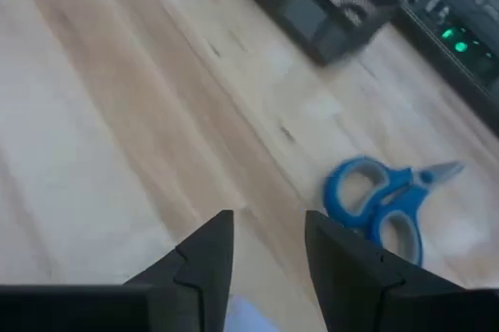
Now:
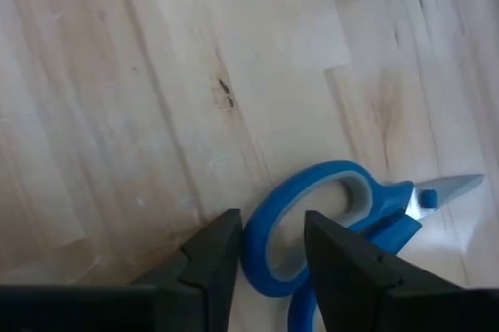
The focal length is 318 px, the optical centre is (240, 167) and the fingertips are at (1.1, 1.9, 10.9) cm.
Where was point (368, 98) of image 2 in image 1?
[362, 126]
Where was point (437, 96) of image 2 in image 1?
[404, 121]
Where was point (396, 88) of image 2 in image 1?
[378, 120]
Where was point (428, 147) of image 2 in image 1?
[412, 149]
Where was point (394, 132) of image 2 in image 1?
[386, 143]
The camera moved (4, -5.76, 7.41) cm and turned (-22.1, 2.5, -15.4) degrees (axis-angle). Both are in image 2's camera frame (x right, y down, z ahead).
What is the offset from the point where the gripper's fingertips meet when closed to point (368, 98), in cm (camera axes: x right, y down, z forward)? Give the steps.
In image 1: (362, 126)
Lens distortion: small
Without the rotation = (362, 126) rotated by (22.1, -2.5, 15.4) degrees = (384, 29)
Shift in y = 29 - 98 = -69 px
Pixels from centre = 29 - 167 = -138 px
Depth = (focal length * move down - pixels from centre * move ahead) / shift = (318 * (-5.76) - (-138) * 7.41) / (-69) = (-1831.68 - (-1022.58)) / (-69) = -809.1 / (-69) = 11.7 cm
Right of the camera = (x - centre x) * depth / focal length = (368 - 240) * 11.7 / 318 = 4.7 cm
Down from the camera = (y - centre y) * depth / focal length = (98 - 167) * 11.7 / 318 = -2.5 cm
Offset = (right, down, depth) - fingertips = (4.7, -2.5, 11.7) - (1.1, 1.9, 10.9) = (3.6, -4.4, 0.8) cm
Between the fingers? no
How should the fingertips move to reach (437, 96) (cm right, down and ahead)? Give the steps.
In image 1: (404, 121)
Lens distortion: small
Without the rotation = (404, 121) rotated by (22.1, -2.5, 15.4) degrees = (428, 37)
Shift in y = 37 - 96 = -59 px
Pixels from centre = 37 - 167 = -130 px
Depth = (focal length * move down - pixels from centre * move ahead) / shift = (318 * (-5.76) - (-130) * 7.41) / (-59) = (-1831.68 - (-963.3)) / (-59) = -868.38 / (-59) = 14.7 cm
Right of the camera ≈ 9.3 cm
Down from the camera ≈ -3.3 cm
Offset = (right, down, depth) - fingertips = (9.3, -3.3, 14.7) - (1.1, 1.9, 10.9) = (8.2, -5.2, 3.8) cm
Between the fingers? no
